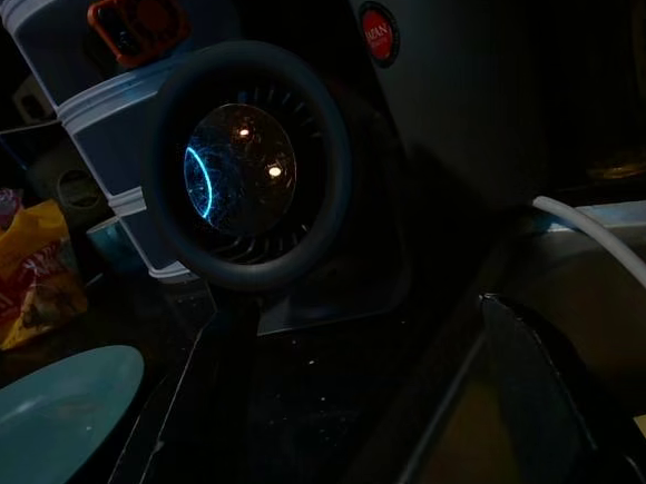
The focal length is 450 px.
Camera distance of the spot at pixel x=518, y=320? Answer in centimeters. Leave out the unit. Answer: 8.8
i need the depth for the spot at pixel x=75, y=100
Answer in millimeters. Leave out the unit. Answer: 470
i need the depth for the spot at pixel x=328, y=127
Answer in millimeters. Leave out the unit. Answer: 251
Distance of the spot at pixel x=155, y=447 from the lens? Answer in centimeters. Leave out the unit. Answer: 6.4
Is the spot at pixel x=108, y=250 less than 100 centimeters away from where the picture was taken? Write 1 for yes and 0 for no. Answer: 1
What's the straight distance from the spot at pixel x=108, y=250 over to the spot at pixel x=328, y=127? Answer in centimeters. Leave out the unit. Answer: 60.1
